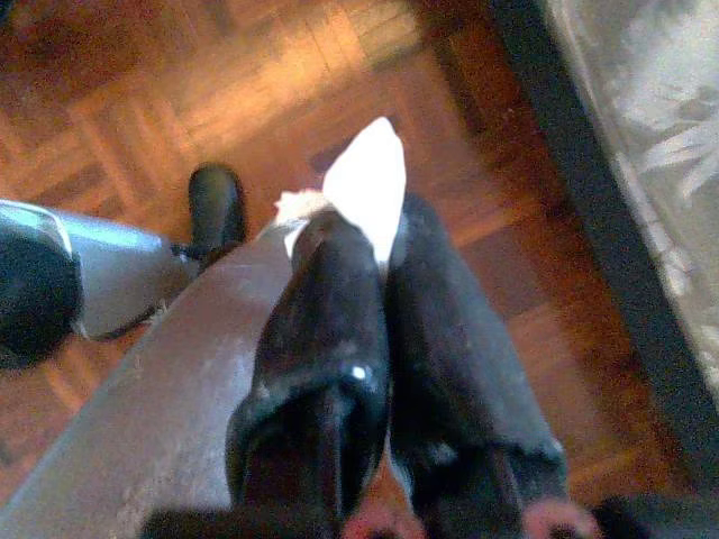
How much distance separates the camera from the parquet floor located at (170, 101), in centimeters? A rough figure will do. I'd estimate 59 centimeters.
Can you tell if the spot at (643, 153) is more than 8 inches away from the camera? Yep.
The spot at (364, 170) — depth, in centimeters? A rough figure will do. It's 8 centimeters away.
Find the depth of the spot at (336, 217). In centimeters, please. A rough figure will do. 7 centimeters.
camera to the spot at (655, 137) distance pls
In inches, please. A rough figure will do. Approximately 16 inches.
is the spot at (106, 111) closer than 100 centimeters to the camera Yep.
